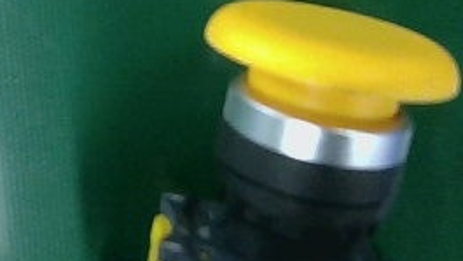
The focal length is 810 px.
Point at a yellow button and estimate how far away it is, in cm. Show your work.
Pixel: (336, 69)
Opposite edges: (204, 35), (453, 97)
Span in the image = sqrt((453 - 204)^2 + (97 - 35)^2) = 257 px
Actual span ≈ 4.1 cm
Depth = focal length * actual span / span in the image = 810 * 4.1 / 257 = 12.9 cm
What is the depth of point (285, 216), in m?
0.125
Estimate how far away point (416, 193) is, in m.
0.156
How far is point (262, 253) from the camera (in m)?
0.126
